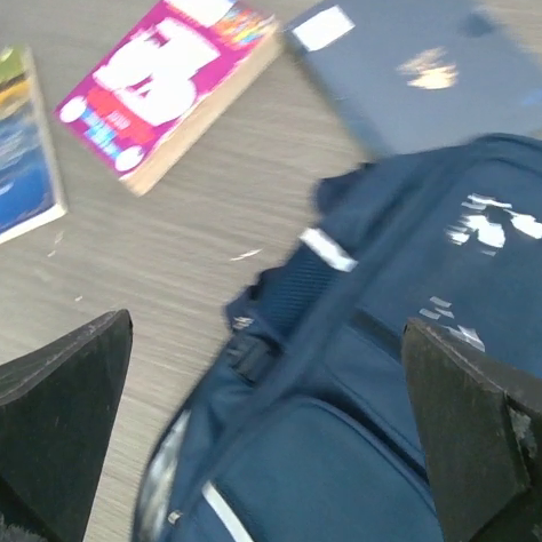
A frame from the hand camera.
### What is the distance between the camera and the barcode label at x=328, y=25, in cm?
approximately 45.1cm

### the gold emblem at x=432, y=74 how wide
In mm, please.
approximately 35mm

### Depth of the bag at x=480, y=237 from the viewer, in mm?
approximately 286mm

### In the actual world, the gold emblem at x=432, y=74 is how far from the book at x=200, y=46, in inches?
approximately 8.4in

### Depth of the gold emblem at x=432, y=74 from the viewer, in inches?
approximately 16.4in

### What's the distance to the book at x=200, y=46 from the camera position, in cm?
approximately 46.3cm

